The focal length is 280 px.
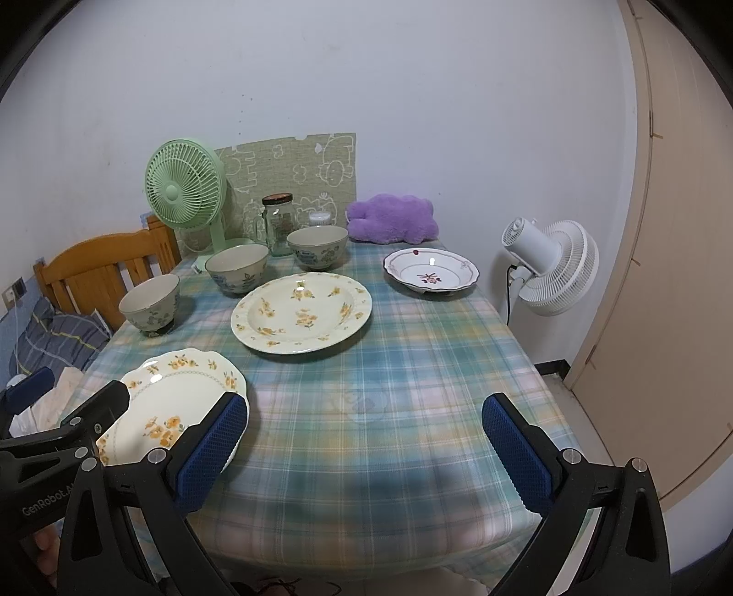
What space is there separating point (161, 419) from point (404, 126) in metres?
0.767

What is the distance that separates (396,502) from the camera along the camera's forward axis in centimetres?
20.0

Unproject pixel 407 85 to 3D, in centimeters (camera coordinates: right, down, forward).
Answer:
(10.7, -56.9, 52.8)

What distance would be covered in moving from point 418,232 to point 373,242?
0.377 ft

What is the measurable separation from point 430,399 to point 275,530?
20.8 cm

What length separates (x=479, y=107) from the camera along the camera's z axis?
0.559 metres

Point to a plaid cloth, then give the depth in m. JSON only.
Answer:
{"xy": [390, 367], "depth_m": 0.337}

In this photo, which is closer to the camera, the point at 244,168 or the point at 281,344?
the point at 281,344

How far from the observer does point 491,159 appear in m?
0.645

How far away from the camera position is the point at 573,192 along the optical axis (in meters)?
0.688

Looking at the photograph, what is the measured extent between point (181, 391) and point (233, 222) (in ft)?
1.841

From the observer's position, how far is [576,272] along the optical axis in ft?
1.729

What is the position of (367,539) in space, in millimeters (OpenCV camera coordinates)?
(2, 179, 172)

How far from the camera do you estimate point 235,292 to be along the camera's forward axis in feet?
1.520

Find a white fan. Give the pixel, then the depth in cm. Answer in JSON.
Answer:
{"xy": [550, 266], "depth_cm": 61.1}

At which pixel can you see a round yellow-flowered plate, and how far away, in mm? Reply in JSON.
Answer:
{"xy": [300, 312], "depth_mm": 427}

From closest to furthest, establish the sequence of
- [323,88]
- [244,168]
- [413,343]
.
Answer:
[413,343] < [323,88] < [244,168]

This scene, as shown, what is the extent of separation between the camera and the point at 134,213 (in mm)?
623

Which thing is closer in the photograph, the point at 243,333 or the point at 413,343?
the point at 243,333

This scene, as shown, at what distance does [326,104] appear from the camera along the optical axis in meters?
0.551

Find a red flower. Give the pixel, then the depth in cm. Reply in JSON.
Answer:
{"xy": [431, 277], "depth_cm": 52.1}
